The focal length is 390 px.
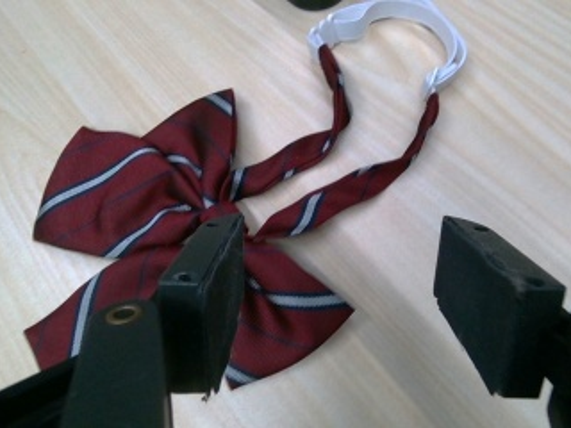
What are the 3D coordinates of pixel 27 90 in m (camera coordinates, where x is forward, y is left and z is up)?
(0.216, 0.140, 0.068)

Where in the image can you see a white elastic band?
(391, 9)

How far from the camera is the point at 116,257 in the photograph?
0.564 ft

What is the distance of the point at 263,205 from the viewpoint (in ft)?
0.592

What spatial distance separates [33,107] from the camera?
0.213m

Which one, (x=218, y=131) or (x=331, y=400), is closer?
(x=331, y=400)

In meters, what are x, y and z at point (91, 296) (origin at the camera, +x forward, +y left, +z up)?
(0.166, 0.081, -0.035)

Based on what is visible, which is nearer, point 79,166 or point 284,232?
point 284,232

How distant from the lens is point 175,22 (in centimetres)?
21.7

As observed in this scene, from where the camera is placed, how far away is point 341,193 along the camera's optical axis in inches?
6.51

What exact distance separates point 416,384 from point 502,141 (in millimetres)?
114

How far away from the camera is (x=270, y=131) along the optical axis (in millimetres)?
191

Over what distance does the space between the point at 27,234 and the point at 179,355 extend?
0.160 metres

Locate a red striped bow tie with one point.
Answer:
(166, 236)

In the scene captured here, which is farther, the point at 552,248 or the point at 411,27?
the point at 411,27

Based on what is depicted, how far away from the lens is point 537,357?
0.068 metres

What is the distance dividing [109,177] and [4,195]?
0.206 feet

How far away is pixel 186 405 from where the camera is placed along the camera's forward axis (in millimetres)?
159

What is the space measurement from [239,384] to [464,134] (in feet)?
0.486
